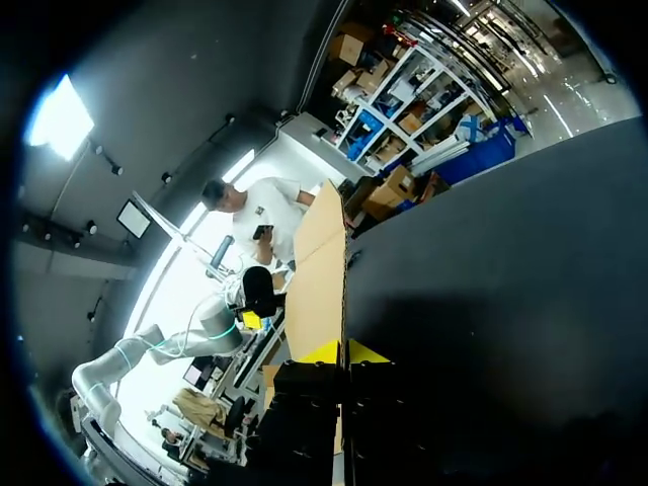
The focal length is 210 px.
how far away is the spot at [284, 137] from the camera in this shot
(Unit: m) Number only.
3.24
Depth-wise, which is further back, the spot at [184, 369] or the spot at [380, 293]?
spot at [184, 369]
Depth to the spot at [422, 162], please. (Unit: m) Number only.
2.31
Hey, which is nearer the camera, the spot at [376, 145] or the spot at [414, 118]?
spot at [414, 118]
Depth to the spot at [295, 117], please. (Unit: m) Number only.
3.21
